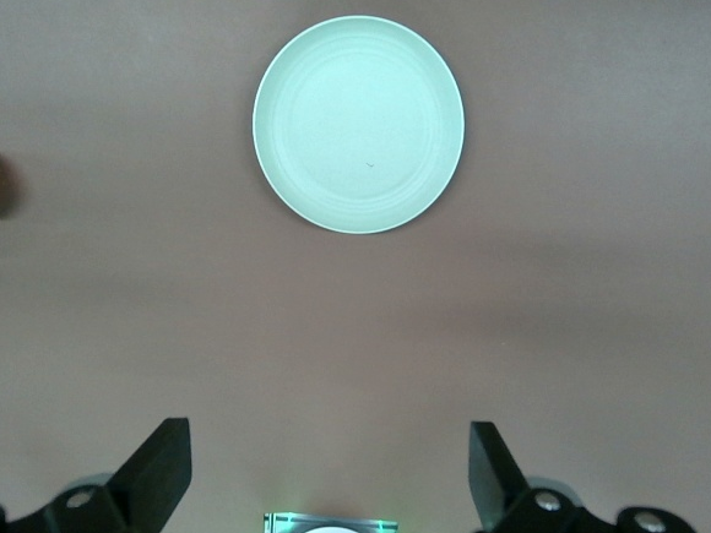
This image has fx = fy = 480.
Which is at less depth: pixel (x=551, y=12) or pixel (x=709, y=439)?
pixel (x=551, y=12)
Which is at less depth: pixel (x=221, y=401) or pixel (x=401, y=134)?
pixel (x=401, y=134)
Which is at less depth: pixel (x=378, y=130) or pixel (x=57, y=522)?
pixel (x=57, y=522)
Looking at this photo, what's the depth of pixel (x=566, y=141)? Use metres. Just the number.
0.525
